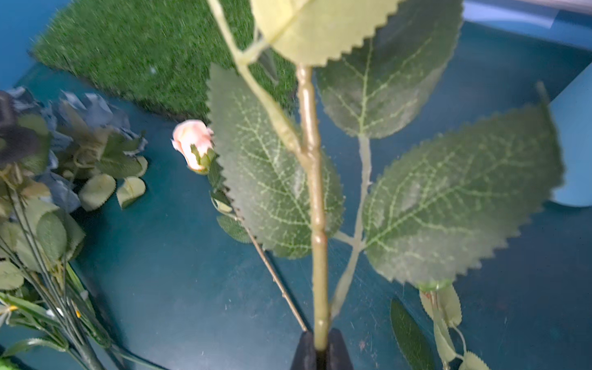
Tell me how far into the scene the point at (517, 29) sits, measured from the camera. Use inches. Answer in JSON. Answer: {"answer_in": 14.8}
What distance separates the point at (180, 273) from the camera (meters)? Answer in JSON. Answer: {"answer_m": 0.313}
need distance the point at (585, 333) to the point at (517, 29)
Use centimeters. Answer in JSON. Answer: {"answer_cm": 36.9}
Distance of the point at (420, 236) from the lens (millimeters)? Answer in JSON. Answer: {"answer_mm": 80}
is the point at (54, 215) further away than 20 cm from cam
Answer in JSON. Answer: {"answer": true}
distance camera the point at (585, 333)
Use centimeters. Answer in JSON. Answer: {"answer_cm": 22.5}
